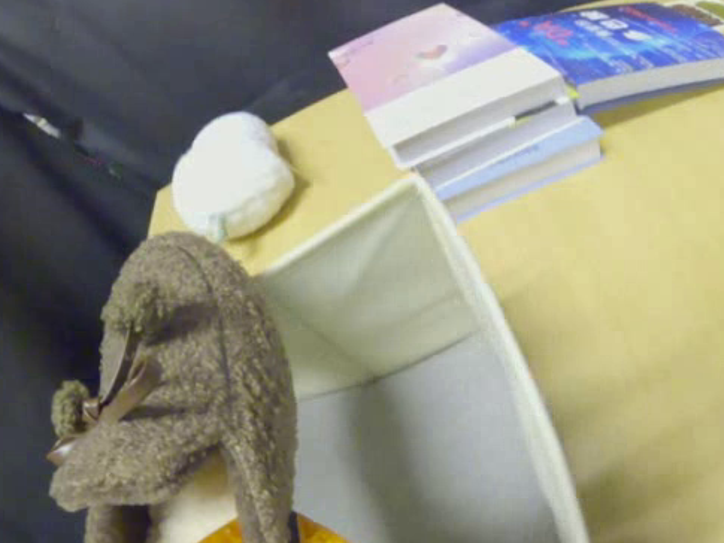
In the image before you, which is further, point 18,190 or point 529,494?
point 18,190

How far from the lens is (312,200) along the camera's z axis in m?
0.531

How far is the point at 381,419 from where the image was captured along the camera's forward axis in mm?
349

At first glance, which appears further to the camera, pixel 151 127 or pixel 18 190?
pixel 151 127

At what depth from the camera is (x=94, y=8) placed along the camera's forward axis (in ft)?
1.882

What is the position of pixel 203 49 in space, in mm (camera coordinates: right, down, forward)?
(-232, -420, 687)

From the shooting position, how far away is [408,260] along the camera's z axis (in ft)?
0.839

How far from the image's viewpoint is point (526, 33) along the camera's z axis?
1.448 ft

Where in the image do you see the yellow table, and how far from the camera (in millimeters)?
[684,409], 256 millimeters

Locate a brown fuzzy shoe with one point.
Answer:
[182, 379]

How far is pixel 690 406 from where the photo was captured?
255 millimetres

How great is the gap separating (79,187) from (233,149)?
419mm

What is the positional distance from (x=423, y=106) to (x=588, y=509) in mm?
354

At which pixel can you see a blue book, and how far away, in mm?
[632,48], 381 mm

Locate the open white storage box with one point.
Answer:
(505, 379)

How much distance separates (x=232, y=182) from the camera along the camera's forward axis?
1.567 feet

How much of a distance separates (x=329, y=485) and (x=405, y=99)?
1.195 feet

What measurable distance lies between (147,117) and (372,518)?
2.542ft

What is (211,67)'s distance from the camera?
716 millimetres

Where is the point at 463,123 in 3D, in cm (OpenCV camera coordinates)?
(8.2, -13.3, 36.2)

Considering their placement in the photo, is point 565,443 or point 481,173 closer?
point 565,443
